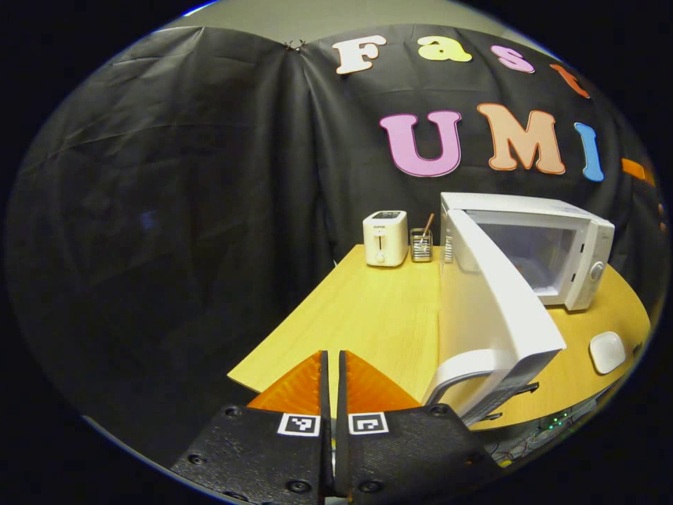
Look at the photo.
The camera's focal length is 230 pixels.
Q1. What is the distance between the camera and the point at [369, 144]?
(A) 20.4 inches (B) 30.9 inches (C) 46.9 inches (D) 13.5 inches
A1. (B) 30.9 inches

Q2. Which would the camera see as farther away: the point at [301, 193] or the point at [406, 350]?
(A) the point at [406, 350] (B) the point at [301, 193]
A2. (B) the point at [301, 193]

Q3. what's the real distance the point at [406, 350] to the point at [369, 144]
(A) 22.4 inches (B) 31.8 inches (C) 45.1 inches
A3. (B) 31.8 inches

